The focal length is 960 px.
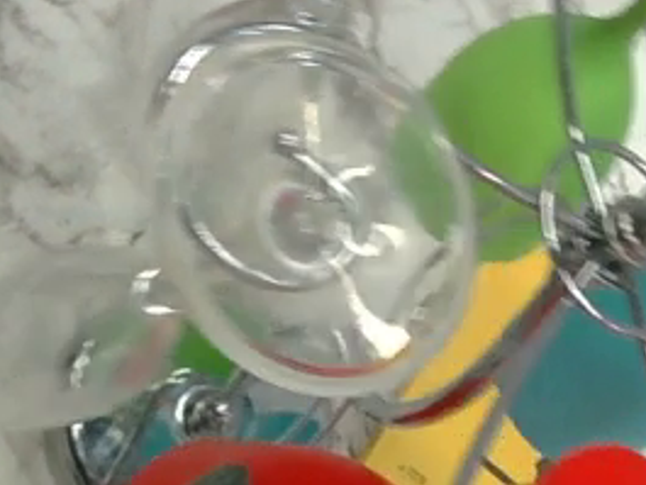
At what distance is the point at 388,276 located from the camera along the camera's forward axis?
0.20 metres

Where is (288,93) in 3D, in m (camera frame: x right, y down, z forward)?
(-0.006, -0.028, 0.196)

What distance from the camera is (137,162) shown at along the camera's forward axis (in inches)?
21.79

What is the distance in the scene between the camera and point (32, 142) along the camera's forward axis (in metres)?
0.53

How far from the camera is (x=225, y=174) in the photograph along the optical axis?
0.19 metres

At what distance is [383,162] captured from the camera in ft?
0.67

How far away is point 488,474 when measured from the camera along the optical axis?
577mm

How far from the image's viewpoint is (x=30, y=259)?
0.51m

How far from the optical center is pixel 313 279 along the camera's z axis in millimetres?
190

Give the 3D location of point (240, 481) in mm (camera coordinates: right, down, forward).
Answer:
(-12, 34, 140)

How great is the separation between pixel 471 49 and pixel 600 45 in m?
0.06

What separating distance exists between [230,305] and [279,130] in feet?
0.12

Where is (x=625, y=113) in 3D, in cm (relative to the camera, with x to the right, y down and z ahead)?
(10.8, -4.7, 34.1)

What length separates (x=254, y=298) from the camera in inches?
7.28
